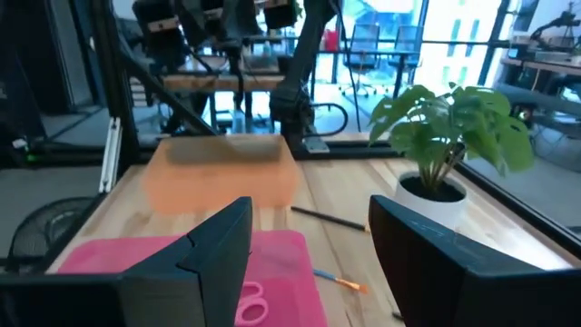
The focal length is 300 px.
1. Counting the potted plant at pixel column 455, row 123 and the scissors, how many lie further left in the image than the scissors: none or one?
none
2. If this photo were rotated 90 degrees clockwise, would the potted plant be above or below the scissors?
below
